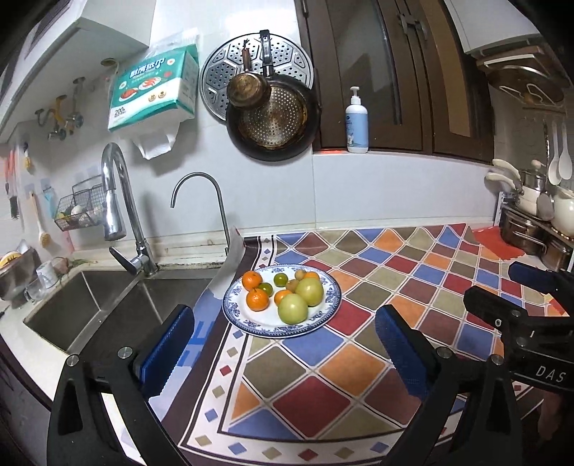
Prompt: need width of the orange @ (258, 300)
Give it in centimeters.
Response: 4 centimeters

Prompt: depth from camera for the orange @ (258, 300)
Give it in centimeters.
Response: 37 centimeters

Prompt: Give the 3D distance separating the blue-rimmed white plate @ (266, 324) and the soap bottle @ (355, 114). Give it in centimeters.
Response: 53 centimeters

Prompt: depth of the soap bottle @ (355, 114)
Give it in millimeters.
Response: 477 millimeters

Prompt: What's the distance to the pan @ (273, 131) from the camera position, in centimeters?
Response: 46 centimeters

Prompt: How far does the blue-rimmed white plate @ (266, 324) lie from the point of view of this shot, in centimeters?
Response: 34 centimeters

